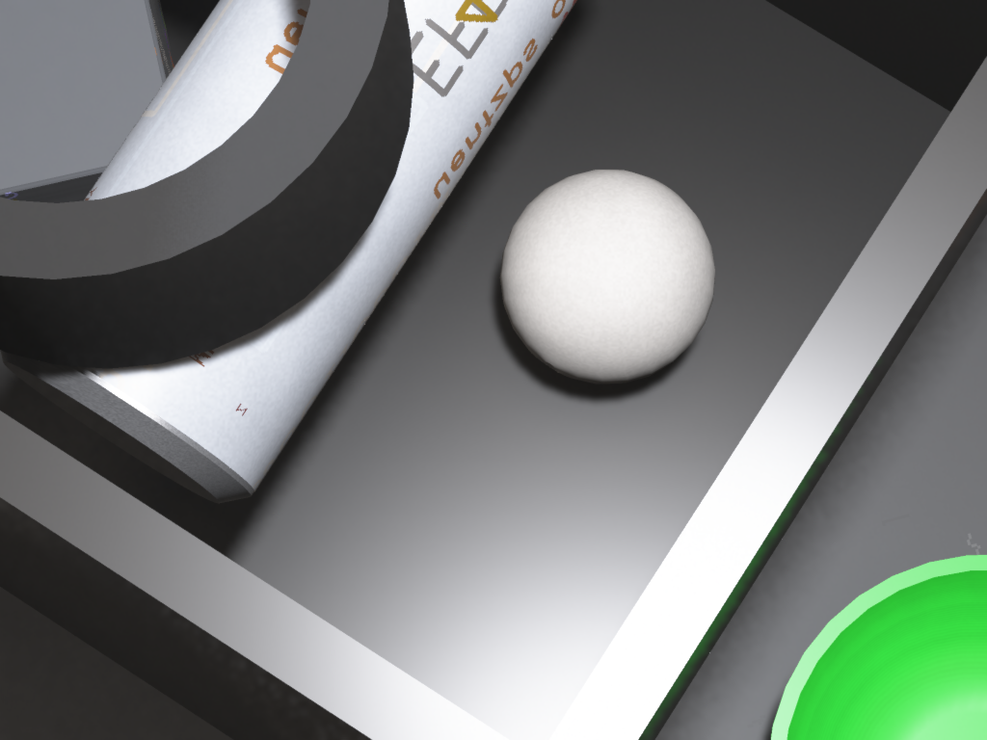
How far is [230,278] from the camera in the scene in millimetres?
451

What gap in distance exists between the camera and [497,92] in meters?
0.510

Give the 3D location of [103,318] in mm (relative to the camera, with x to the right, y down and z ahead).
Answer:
(-61, -8, 452)

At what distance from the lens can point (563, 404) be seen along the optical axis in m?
0.596

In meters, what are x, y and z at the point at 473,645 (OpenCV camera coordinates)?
(-0.004, 0.055, 0.584)

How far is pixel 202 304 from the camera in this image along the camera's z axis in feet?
1.497

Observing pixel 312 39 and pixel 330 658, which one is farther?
pixel 312 39

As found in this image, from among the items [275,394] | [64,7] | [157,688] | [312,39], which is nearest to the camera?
[312,39]

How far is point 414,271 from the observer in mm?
602

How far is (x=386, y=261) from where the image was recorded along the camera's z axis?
505 mm

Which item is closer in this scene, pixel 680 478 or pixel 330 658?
pixel 330 658

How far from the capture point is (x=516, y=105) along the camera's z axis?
0.610 metres

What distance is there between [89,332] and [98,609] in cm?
4.4

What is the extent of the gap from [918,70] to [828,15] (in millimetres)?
22

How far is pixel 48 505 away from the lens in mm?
370

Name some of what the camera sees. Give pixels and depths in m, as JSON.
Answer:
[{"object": "ball", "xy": [607, 277], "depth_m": 0.559}]

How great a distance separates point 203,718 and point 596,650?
0.079m

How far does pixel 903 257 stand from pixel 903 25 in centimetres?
21.6
